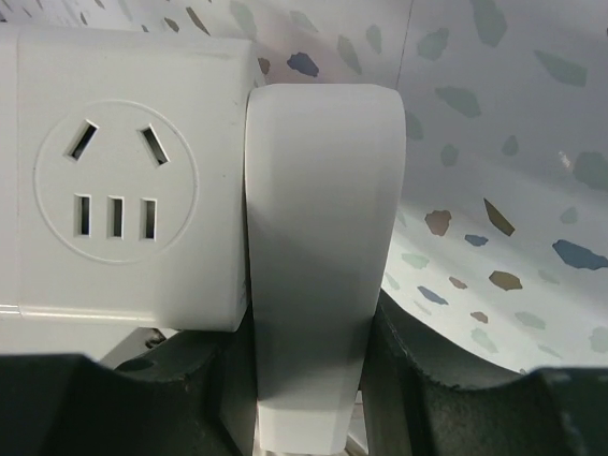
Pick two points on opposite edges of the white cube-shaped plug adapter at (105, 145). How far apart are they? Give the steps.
Physical size ≈ 5.6 cm
Opposite edges: (94, 319), (113, 31)
Size in the image = √((113 − 94)² + (319 − 31)²) = 289 px
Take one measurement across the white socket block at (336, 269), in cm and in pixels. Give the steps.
Physical size ≈ 2.9 cm
Opposite edges: (250, 269), (384, 269)
Size in the image = 384 − 250 = 134 px
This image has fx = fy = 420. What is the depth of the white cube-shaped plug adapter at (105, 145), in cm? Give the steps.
Depth = focal length × physical size / size in the image = 420 × 5.6 / 289 = 8.1 cm
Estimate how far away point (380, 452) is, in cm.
9.2
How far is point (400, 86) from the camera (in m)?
0.156
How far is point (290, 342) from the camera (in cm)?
10.4
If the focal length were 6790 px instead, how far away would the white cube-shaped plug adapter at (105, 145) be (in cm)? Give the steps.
Depth = focal length × physical size / size in the image = 6790 × 5.6 / 289 = 131.6 cm
